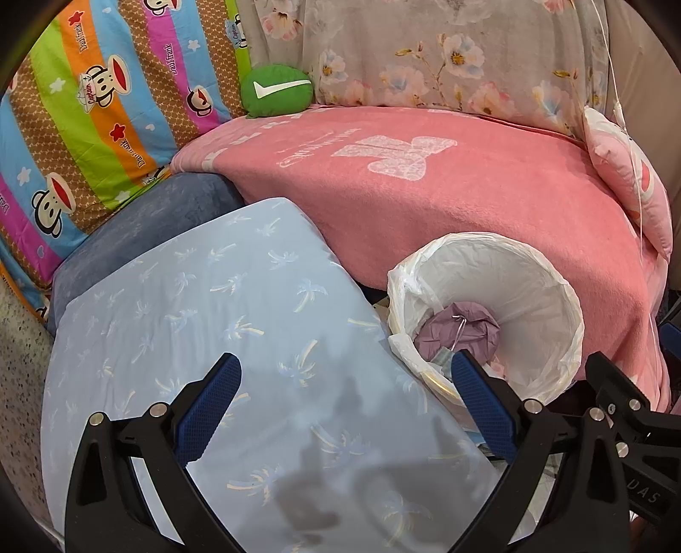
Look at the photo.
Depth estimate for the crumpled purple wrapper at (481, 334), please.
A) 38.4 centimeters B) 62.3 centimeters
A
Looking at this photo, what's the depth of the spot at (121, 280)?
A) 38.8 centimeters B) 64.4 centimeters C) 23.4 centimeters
A
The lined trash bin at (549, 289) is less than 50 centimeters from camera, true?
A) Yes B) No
A
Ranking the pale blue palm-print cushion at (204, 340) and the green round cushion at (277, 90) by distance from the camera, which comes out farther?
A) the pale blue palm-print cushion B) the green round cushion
B
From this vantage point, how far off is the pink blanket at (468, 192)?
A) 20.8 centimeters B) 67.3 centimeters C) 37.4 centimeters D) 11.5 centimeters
C
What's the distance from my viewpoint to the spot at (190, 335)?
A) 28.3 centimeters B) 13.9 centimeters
A
